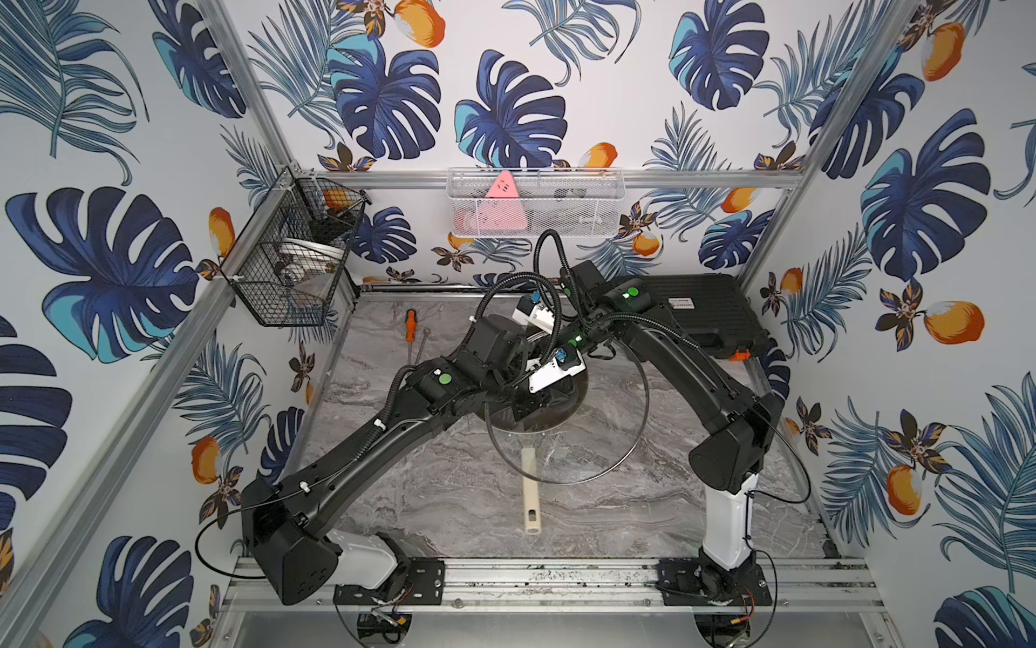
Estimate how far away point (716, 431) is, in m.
0.506
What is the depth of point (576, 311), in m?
0.671
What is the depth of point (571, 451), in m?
0.928
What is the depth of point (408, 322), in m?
1.146
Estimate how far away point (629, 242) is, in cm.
111.3
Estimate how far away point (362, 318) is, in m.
1.194
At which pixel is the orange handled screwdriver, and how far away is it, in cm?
(411, 324), 115.0 cm
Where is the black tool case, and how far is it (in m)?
(718, 306), 1.121 m
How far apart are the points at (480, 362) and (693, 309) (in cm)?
80.0
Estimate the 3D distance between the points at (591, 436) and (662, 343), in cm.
46.6
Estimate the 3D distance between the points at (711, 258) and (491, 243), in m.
0.638
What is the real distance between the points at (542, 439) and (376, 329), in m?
0.579
